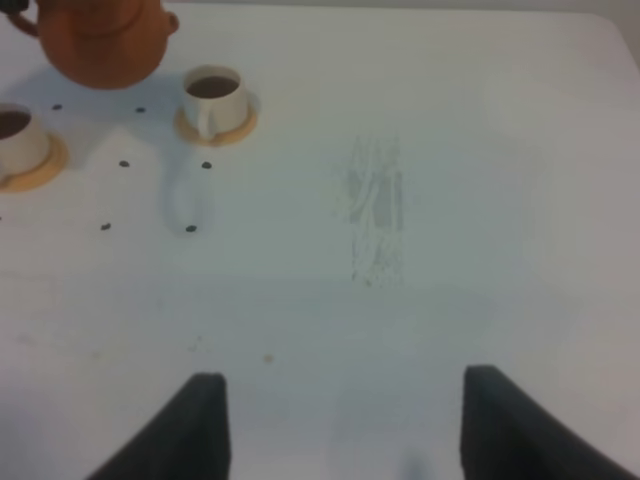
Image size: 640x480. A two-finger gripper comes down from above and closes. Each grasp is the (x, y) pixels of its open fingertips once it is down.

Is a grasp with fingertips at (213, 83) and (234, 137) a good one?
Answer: Yes

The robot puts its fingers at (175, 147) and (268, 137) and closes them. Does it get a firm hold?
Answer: No

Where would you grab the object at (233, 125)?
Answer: [[172, 115], [260, 104]]

